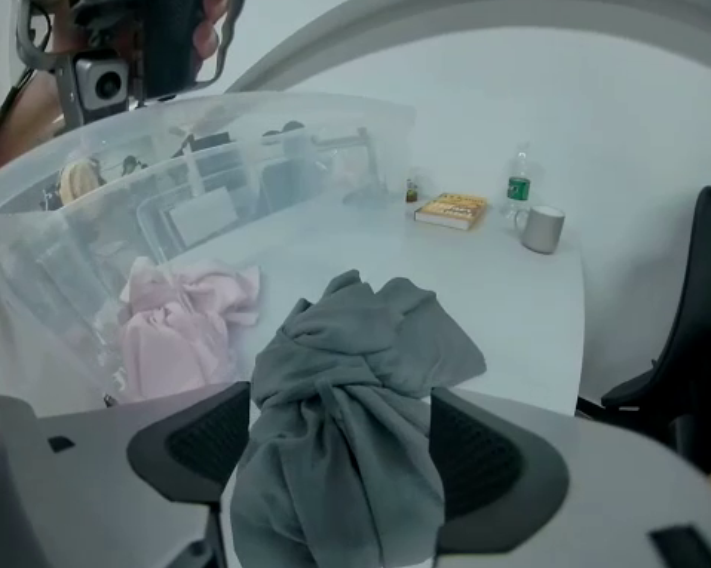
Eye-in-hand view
**Question:** Is the grey garment at pixel x=343, y=414 in front of the spot at x=380, y=304, as seen from the camera? Return a boolean.
**Answer:** true

**Question:** Say the depth of the spot at x=484, y=184. A rough figure will do. Don't use digits.
**Answer:** sixty-seven centimetres

**Question:** Which sits in front relative to the camera, the spot at x=242, y=315 or the spot at x=514, y=340?
**Answer:** the spot at x=514, y=340

**Question:** How far does the camera sit from the spot at x=333, y=458? A rough figure will do. Don't use digits.
**Answer:** thirteen centimetres

**Question:** Who's farther from the camera here, the spot at x=400, y=322 or the spot at x=441, y=427?
**Answer:** the spot at x=400, y=322

**Question:** Could you tell me how far apart the grey garment at pixel x=343, y=414 and the spot at x=242, y=315 really are? A rough figure will do. Don't use digits.
**Answer:** twenty-eight centimetres

